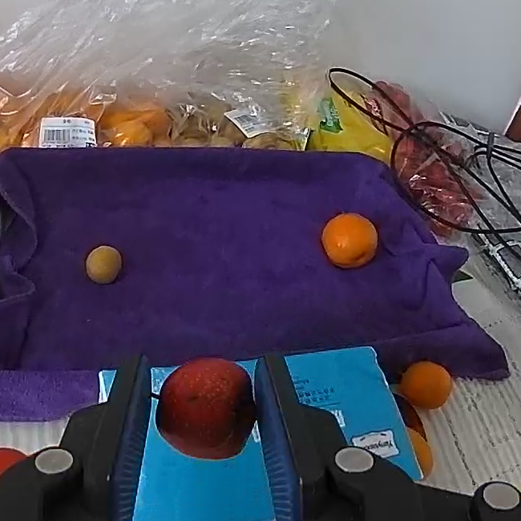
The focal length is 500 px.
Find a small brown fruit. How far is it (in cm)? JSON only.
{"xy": [102, 264], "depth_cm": 32.5}
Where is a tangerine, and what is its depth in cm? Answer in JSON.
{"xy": [349, 240], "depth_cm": 36.2}
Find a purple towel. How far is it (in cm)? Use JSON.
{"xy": [210, 247], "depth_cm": 37.7}
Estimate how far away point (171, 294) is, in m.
0.34
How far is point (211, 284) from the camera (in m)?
0.35
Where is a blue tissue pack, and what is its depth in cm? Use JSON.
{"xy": [210, 495], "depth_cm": 19.5}
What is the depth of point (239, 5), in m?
0.39
